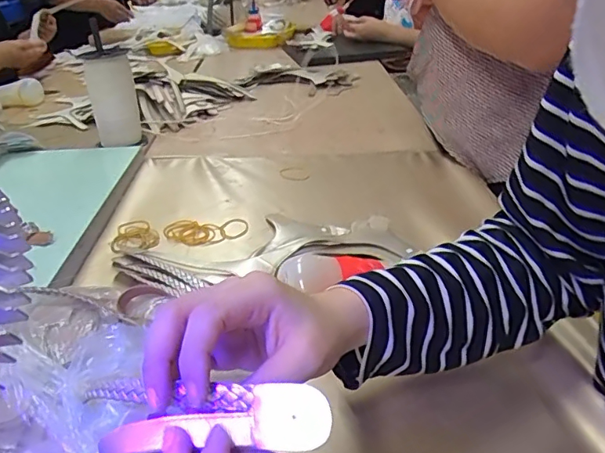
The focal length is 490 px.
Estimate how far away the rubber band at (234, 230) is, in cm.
63.3
